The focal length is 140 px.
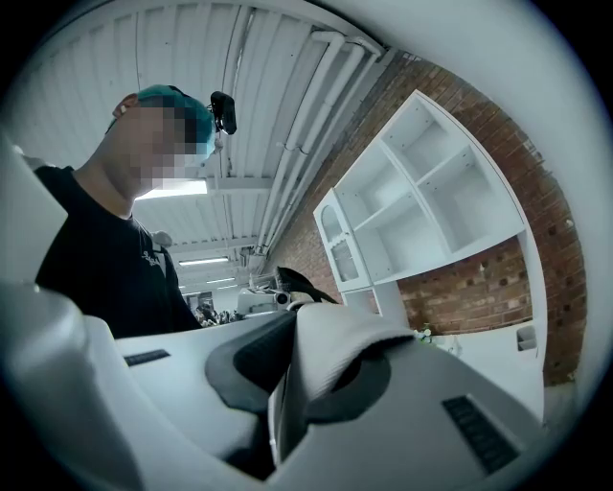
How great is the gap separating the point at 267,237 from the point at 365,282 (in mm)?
2505

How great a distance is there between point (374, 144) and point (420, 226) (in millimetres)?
505

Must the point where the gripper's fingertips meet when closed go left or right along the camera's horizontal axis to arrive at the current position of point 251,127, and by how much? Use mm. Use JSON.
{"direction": "left", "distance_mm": 550}

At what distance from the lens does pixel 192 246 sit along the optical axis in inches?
120.70

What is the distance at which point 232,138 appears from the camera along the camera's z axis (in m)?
1.29

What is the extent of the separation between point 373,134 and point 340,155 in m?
0.40

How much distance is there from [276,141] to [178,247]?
3368 millimetres

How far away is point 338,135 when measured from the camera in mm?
1223

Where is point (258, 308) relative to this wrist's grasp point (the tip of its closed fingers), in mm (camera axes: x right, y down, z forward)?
(-66, 49, 105)

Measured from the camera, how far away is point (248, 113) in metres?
1.09

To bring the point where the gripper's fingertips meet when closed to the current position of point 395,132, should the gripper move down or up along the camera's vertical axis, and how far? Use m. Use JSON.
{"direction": "up", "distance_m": 0.596}

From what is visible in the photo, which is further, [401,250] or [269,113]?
[269,113]

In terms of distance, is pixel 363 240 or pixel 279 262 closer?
pixel 363 240

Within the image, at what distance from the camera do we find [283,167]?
4.596 ft

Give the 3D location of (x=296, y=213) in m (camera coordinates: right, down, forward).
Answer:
(-0.129, -0.489, 2.314)

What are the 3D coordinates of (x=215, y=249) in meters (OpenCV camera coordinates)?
(-2.212, 0.157, 3.304)

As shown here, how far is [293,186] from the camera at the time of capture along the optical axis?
180.1 centimetres

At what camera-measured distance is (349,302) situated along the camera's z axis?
36.72 inches

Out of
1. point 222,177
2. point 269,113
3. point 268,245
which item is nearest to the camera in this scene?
point 269,113

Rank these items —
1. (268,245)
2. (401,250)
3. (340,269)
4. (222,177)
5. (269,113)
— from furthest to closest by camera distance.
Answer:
(268,245), (222,177), (269,113), (340,269), (401,250)

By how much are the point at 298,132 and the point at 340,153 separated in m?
0.46

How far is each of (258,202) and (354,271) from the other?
218.5cm

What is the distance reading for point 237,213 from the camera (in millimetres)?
2587

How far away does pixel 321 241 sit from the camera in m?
1.74

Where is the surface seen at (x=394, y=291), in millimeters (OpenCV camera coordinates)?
(542, 287, 772)

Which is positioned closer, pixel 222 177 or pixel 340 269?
pixel 340 269

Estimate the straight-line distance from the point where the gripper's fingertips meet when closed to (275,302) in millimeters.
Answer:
129
